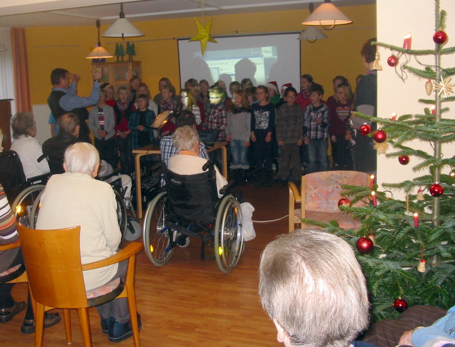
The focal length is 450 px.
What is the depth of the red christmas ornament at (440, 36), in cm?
172.4
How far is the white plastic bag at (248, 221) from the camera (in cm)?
406.2
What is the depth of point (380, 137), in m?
1.841
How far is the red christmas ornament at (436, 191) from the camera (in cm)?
171.2
